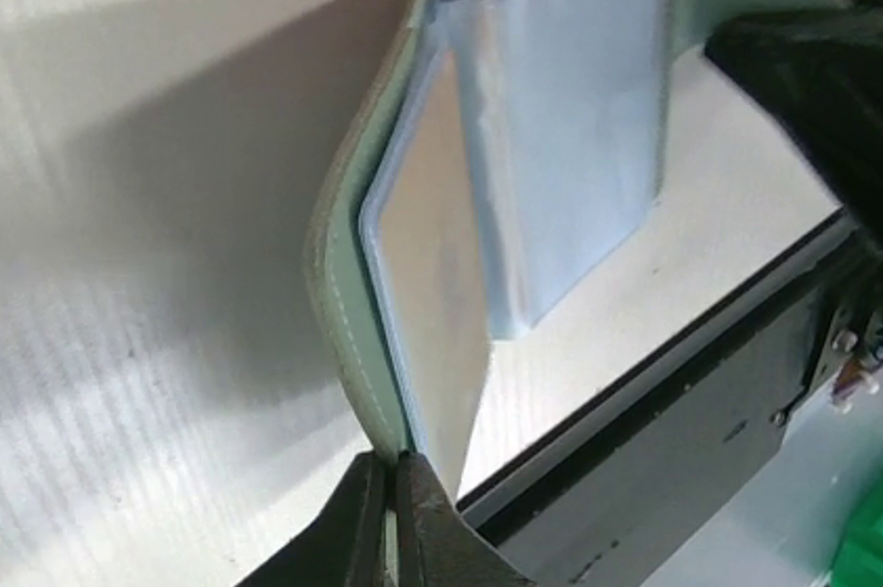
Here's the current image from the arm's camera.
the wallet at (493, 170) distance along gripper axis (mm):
66
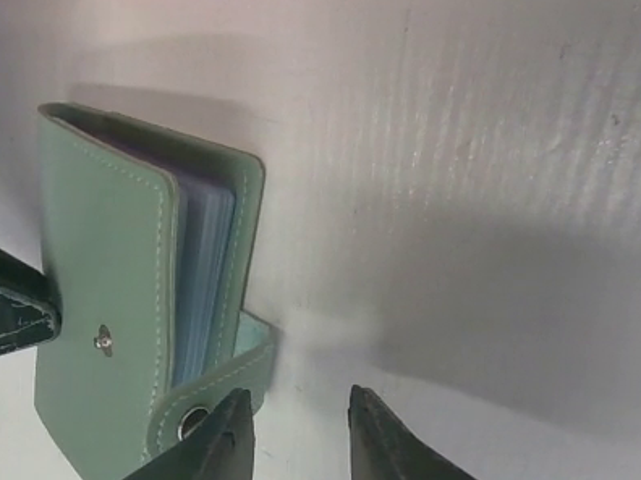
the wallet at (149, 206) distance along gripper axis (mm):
36
